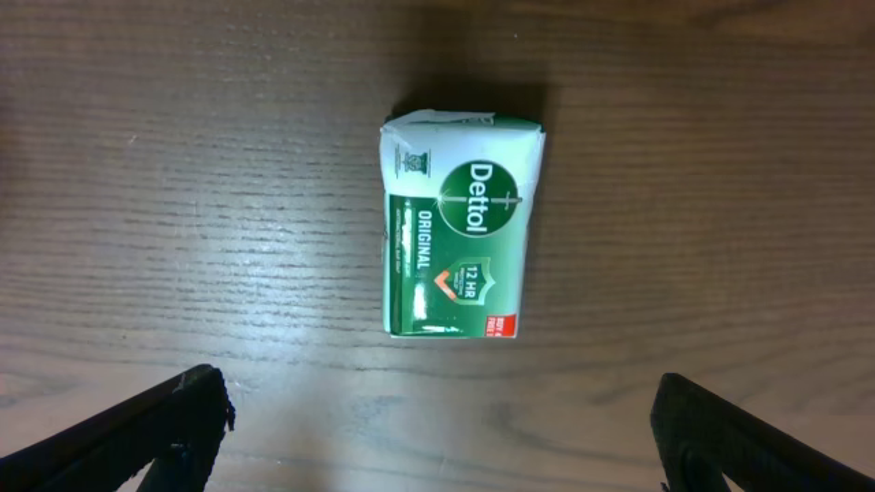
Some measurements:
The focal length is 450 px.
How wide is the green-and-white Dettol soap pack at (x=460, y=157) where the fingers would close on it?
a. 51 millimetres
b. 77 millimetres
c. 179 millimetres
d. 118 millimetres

a

